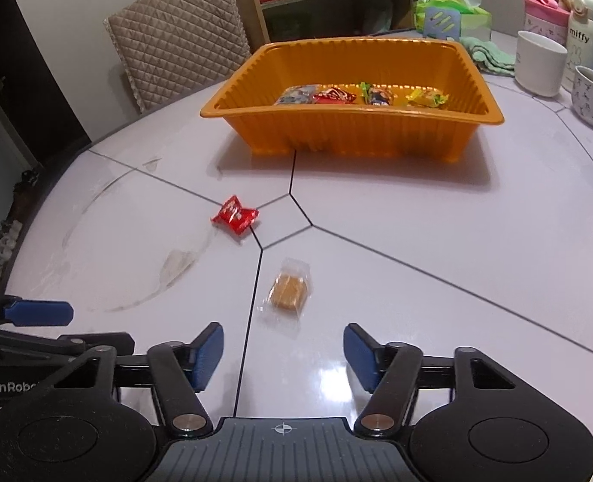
Say whether point (425, 19) sits closer to the lens than point (202, 292) does. Return JSON. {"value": false}
Say whether point (312, 78) sits closer to the lens than point (336, 410) does. Return JSON. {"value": false}
Say whether point (83, 152) sits closer to the lens than point (354, 10) does. Return JSON. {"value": true}
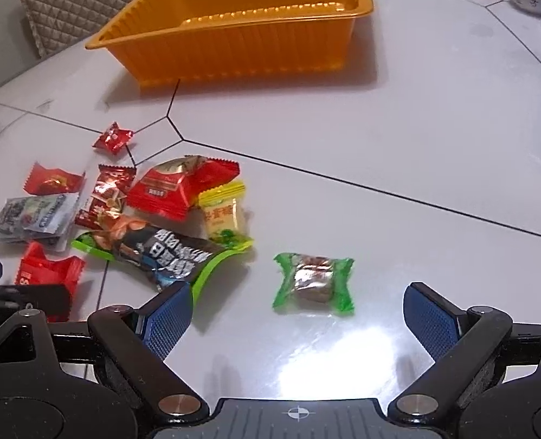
Say whether point (319, 104) sits closer to the lens than point (403, 263) does. Return JSON. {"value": false}
Say whether point (343, 243) sits closer to the lens than point (251, 124) does. Return JSON. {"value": true}
Say whether point (279, 33) sits closer to the lens than point (322, 306) does. Return JSON. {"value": false}
